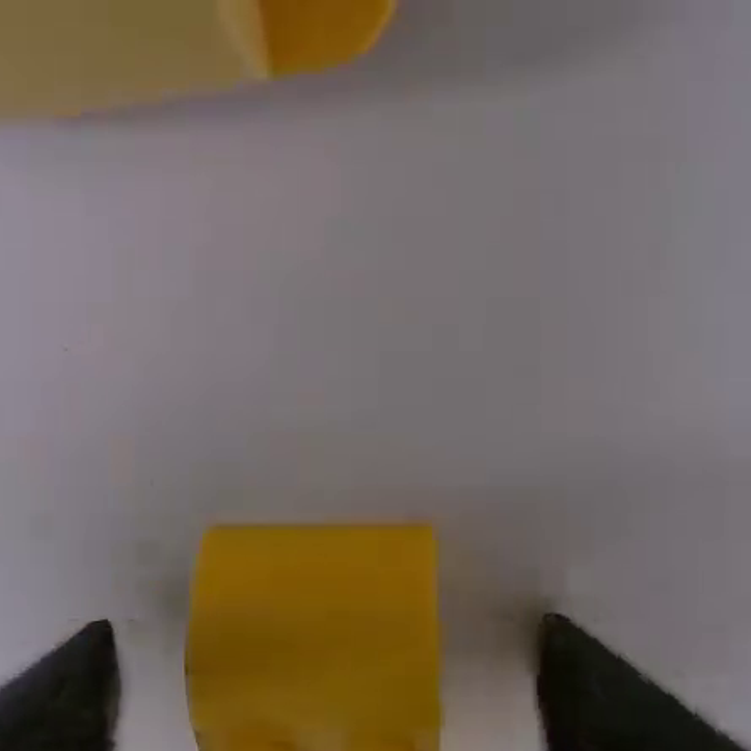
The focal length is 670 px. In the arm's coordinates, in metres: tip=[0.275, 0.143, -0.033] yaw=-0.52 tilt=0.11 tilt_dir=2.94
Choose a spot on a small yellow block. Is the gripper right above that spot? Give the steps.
Small yellow block: at (311, 626)
Going straight down, the gripper lands at: (330, 655)
Gap right in the picture ≈ -0.001 m
Gap up in the picture ≈ 0.016 m
Picture right, in the arm's axes = (cos(yaw), sin(yaw)) = (cos(-0.52), sin(-0.52)) = (0.868, -0.497)
Picture up, in the arm's axes = (-sin(yaw), cos(yaw)) = (0.497, 0.868)
Move = gap right × picture right + gap up × picture up = -0.001 × (0.868, -0.497) + 0.016 × (0.497, 0.868) = (0.007, 0.014) m
Target = tip + move = (0.275, 0.143) + (0.007, 0.014) = (0.282, 0.157) m
Distance to move = √(0.007² + 0.014²) = 0.016 m
Lined up (within 0.02 m)? 0.016 < 0.02, so yes
